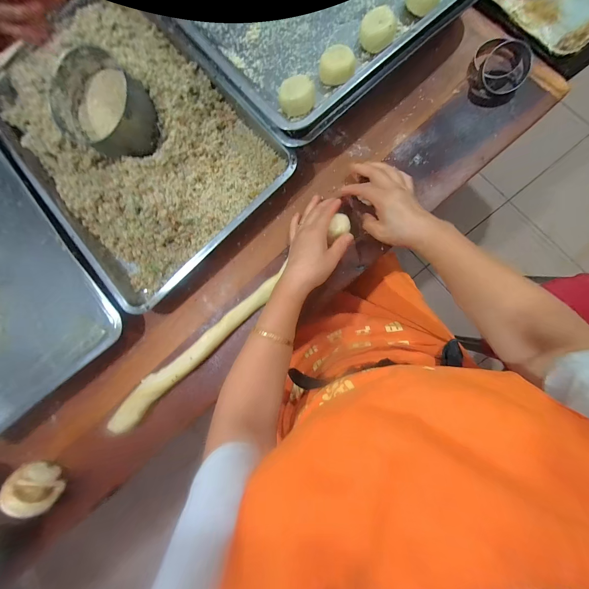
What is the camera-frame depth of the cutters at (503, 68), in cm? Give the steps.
Edges: (498, 37), (498, 106)
Real span across the view: about 10.8 cm
Span in pixels = 106 - 37 = 69 px
Focal length: about 250 px
Distance = focal length * real span / span in pixels = 250 * 10.8 / 69 = 39.1 cm
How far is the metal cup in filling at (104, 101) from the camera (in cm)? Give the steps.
Edges: (105, 50), (105, 156)
Real span across the view: about 17.5 cm
Span in pixels = 156 - 50 = 106 px
Distance = focal length * real span / span in pixels = 250 * 17.5 / 106 = 41.3 cm
